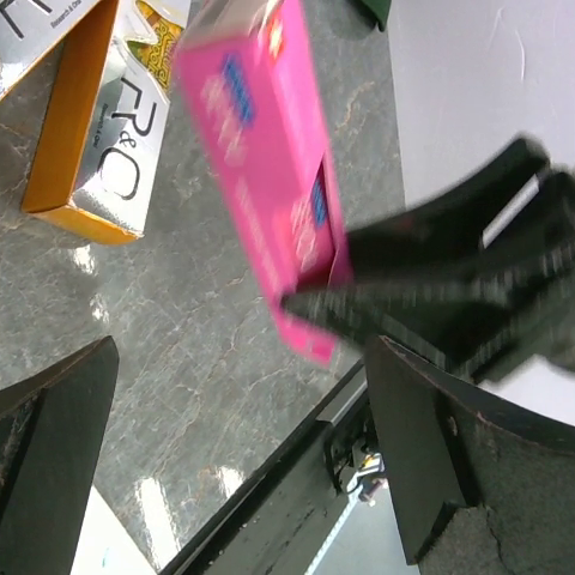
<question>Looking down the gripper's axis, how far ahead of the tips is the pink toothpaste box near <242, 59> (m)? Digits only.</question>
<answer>0.047</answer>
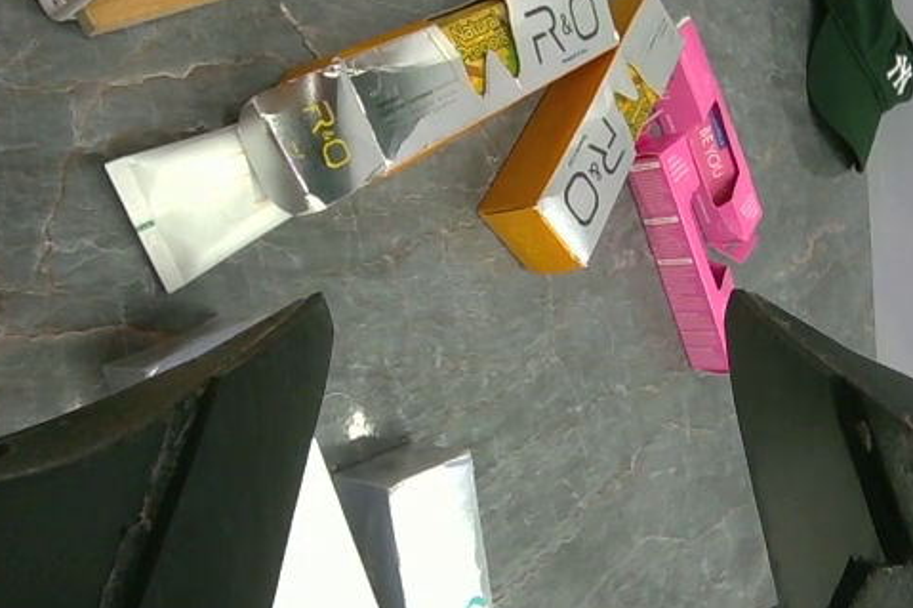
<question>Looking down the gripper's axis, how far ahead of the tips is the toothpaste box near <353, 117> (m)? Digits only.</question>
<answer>0.129</answer>
